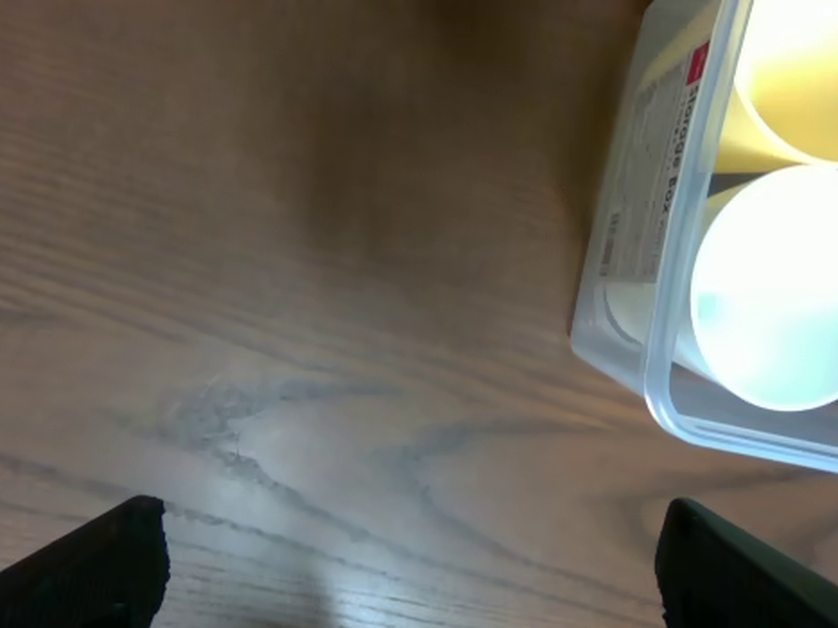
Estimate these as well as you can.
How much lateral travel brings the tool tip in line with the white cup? Around 131 millimetres right.
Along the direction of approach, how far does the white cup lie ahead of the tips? Something like 108 millimetres.
